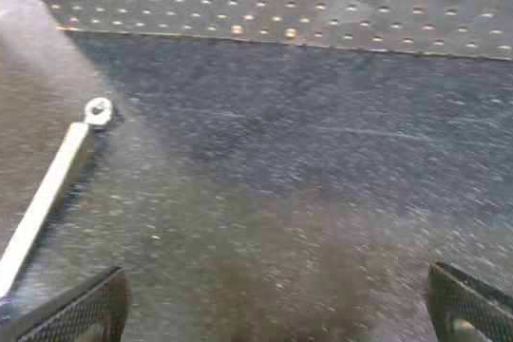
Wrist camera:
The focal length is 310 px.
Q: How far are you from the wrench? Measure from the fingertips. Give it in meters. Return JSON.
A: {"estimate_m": 0.21}
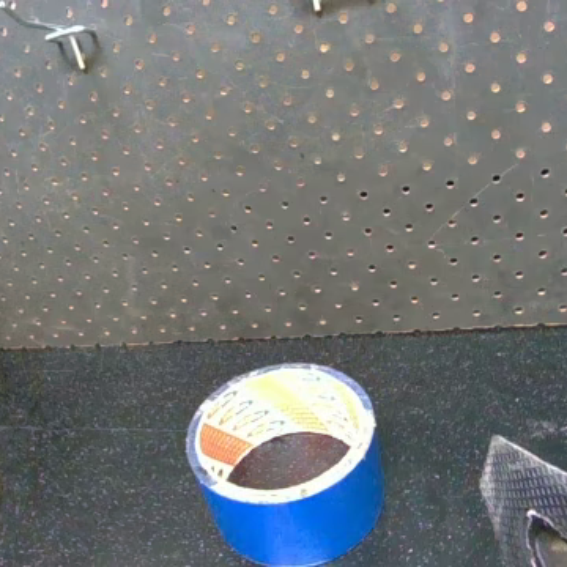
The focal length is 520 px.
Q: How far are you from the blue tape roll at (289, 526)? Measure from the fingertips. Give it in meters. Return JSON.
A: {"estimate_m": 0.14}
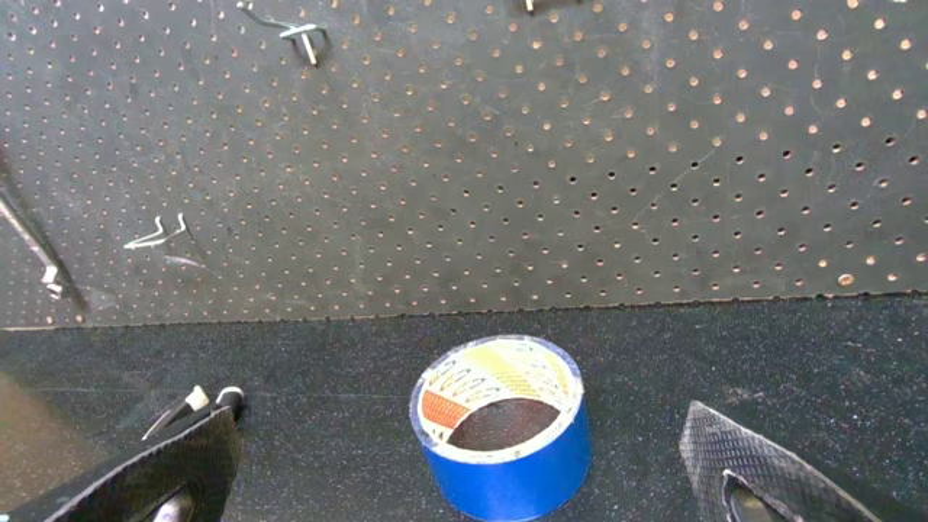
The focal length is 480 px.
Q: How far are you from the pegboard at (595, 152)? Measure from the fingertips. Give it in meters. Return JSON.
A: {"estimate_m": 0.26}
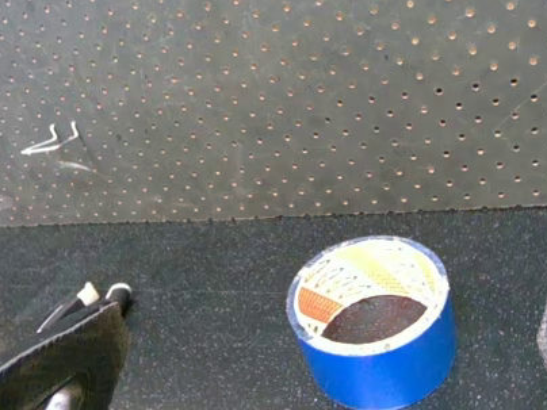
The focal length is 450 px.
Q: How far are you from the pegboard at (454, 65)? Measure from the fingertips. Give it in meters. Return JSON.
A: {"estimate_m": 0.26}
